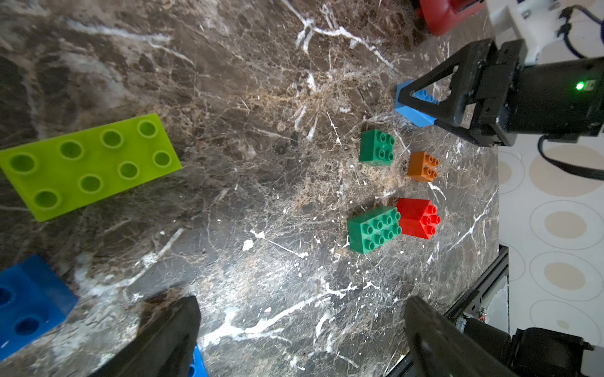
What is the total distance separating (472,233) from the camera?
420 millimetres

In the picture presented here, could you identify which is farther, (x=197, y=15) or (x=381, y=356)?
(x=381, y=356)

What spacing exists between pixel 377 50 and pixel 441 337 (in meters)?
0.272

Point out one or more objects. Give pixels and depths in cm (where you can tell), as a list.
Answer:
- lime green brick (88, 166): 10.3 cm
- blue brick (29, 303)

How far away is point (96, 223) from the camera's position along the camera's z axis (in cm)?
12.1

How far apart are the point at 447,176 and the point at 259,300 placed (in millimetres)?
353

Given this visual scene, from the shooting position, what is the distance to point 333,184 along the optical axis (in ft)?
0.714

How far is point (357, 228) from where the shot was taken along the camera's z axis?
21.9 cm

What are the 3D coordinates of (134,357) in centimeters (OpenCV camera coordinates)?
(-4.9, 4.7, 6.3)

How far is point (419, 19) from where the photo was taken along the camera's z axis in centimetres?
29.6

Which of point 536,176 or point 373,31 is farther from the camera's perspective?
point 536,176

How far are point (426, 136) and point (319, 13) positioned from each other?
0.221m

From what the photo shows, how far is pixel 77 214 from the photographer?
116 millimetres

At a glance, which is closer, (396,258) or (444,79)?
(396,258)

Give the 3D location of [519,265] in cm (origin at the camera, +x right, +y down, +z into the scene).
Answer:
(56.8, 18.7, 54.3)

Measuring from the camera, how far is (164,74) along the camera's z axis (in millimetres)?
136

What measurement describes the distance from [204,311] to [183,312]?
8.1 centimetres

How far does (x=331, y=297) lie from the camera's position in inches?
8.70
